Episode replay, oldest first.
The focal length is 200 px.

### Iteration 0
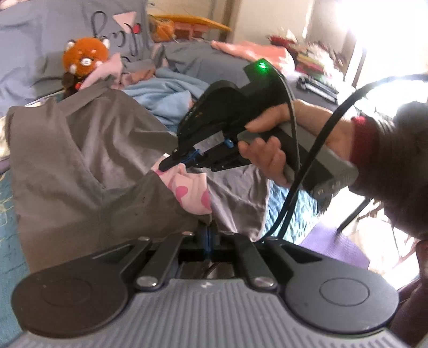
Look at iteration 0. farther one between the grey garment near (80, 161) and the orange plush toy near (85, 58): The orange plush toy.

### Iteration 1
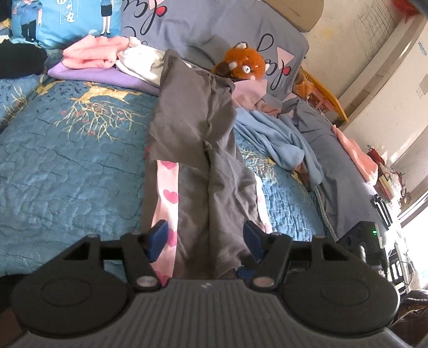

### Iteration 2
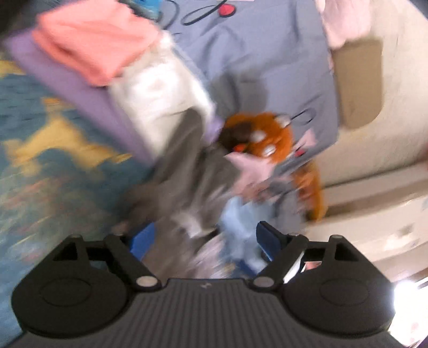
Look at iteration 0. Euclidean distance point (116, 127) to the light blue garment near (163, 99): 13cm.

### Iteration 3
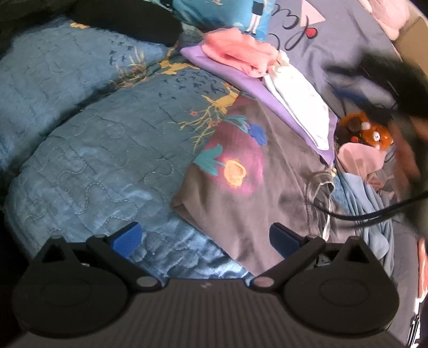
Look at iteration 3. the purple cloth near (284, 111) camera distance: 34cm.
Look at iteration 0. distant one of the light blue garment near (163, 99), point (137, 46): Point (137, 46).
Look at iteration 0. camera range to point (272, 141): 16cm.
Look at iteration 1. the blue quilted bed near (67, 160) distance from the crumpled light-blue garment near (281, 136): 55cm.
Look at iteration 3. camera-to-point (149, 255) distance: 16cm.
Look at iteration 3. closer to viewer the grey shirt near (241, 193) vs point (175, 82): The grey shirt near (241, 193).
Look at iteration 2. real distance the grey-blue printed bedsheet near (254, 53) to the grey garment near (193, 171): 38cm.
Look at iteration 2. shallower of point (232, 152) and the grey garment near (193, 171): The grey garment near (193, 171).
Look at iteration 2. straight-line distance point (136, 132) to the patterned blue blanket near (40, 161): 12cm.
